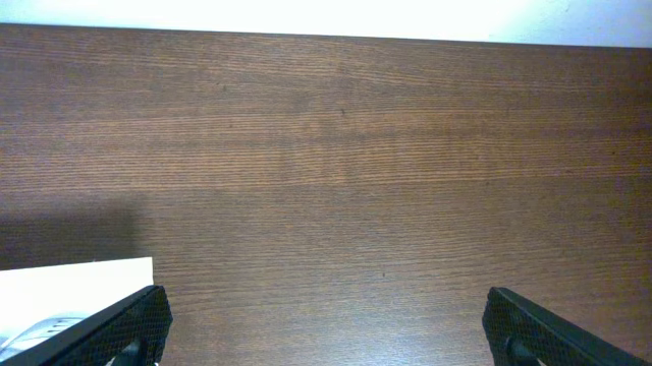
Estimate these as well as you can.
[INFO] real distance point x=357, y=94 to point x=261, y=53: 4.0in
[INFO] point x=315, y=119 depth from viewpoint: 12.5in
[INFO] point x=393, y=295 distance to camera: 11.9in
[INFO] distance point x=416, y=280 to point x=309, y=182: 5.3in
[INFO] point x=261, y=53 range from camera: 12.5in
